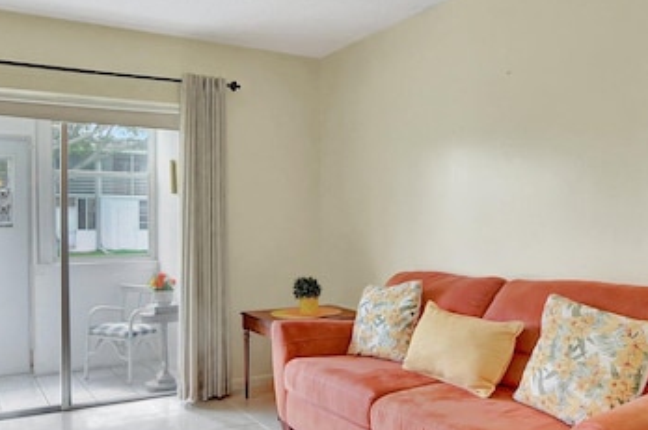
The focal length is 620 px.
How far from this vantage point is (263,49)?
15.5 ft

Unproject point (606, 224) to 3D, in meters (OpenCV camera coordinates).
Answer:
(1.29, 0.04, 2.82)

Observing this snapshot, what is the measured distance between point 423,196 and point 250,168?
1.42 metres

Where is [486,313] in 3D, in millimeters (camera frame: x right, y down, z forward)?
(829, 501, 3150)

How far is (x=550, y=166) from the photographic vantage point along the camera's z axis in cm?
310

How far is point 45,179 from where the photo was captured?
4.54m

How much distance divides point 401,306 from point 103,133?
8.11 ft

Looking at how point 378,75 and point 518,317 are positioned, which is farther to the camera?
point 378,75

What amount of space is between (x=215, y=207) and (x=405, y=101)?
1524 mm

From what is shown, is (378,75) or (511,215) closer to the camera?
(511,215)

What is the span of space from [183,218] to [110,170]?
2.27 ft

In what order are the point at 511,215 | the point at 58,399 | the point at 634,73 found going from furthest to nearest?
the point at 58,399, the point at 511,215, the point at 634,73

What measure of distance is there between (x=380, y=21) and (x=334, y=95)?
0.85 meters

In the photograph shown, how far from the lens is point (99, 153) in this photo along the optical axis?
4.41m

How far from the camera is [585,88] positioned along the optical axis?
292cm

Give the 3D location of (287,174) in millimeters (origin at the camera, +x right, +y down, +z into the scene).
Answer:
(-286, -323, 4822)

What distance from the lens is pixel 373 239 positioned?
4.38 metres

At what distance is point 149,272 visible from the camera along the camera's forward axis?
4748 mm

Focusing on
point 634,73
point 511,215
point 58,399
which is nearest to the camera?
point 634,73

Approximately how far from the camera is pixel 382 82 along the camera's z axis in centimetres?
429

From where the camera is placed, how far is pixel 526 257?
3226 millimetres

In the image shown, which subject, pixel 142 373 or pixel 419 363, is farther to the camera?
pixel 142 373

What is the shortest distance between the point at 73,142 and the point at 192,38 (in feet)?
3.68
